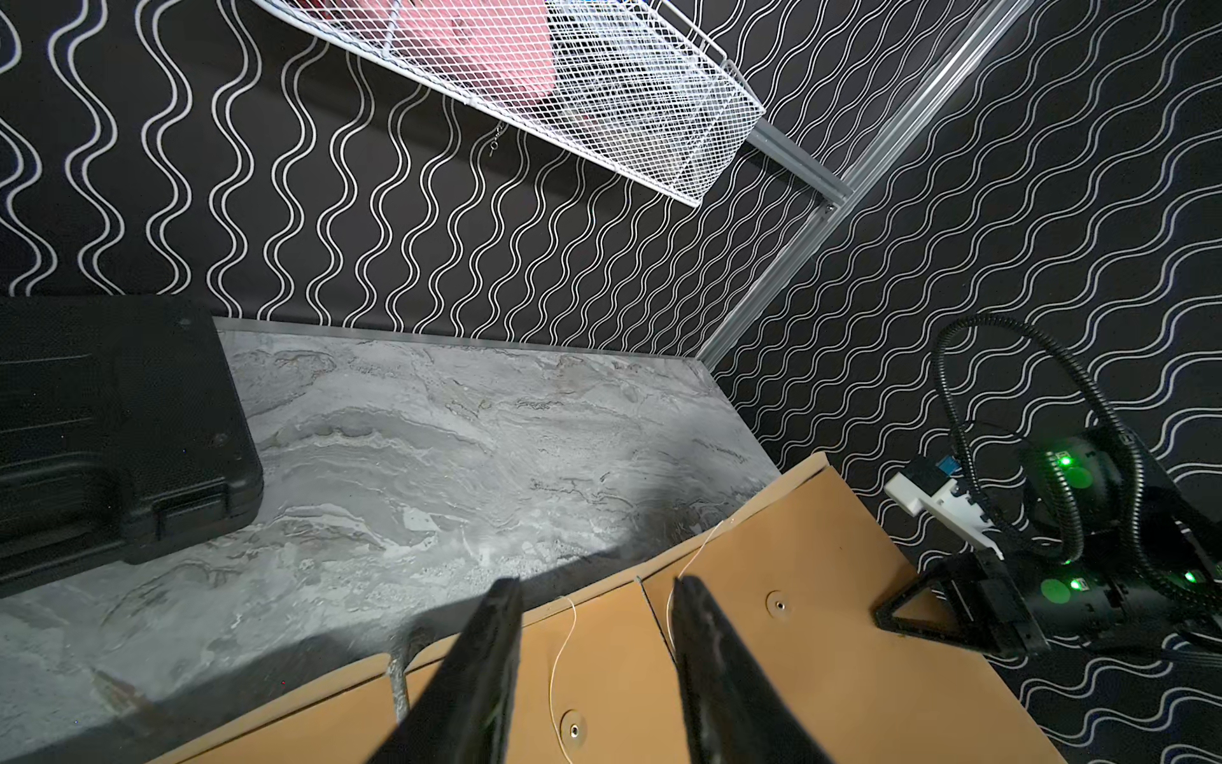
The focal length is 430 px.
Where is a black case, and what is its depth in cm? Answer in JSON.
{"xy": [129, 459], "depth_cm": 25.9}
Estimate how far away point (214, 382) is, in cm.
31.4
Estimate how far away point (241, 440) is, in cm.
29.9
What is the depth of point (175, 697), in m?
0.250
